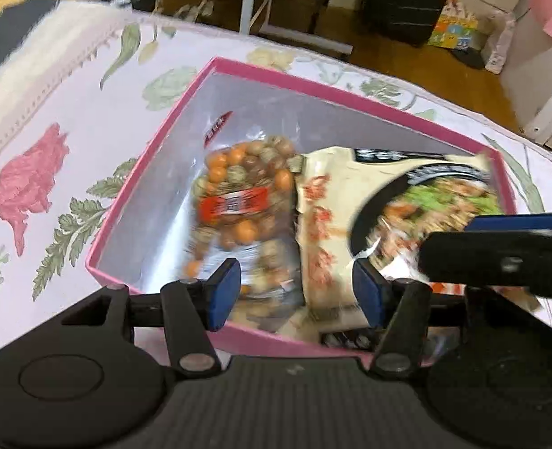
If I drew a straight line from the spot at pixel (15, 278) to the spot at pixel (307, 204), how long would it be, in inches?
11.3 inches.
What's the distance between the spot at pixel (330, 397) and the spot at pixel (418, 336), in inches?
1.2 inches.
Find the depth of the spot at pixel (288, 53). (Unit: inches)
17.9 inches.
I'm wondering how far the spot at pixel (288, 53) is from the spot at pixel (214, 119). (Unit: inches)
8.7 inches.
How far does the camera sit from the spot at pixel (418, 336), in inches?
2.8 inches.
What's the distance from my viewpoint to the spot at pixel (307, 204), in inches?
8.8 inches.
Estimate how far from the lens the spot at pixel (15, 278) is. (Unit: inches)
9.9 inches.
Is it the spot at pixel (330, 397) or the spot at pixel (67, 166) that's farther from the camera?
The spot at pixel (67, 166).
